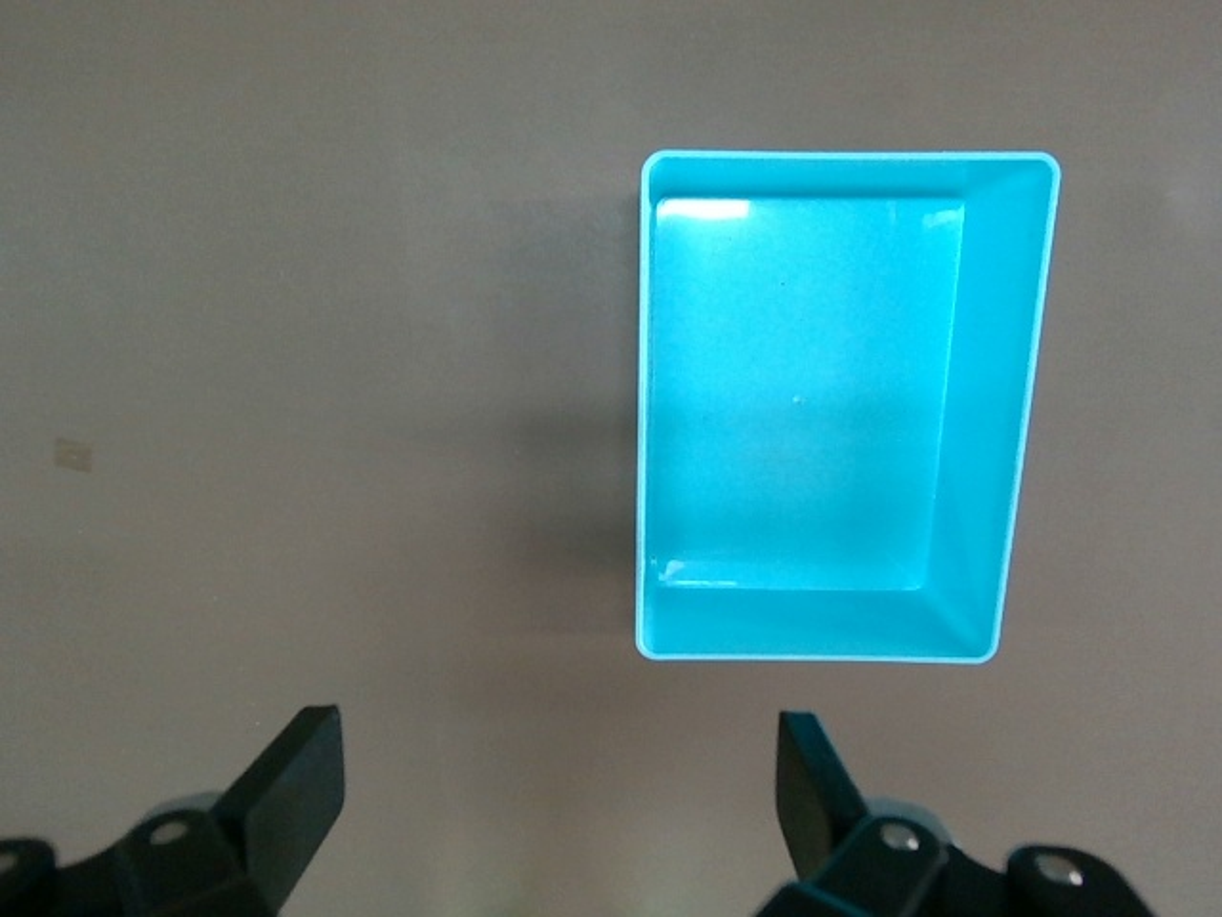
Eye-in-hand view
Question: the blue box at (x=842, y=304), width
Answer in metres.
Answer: ~0.256 m.

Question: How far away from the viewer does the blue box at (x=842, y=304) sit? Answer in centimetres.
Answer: ~53.2 cm.

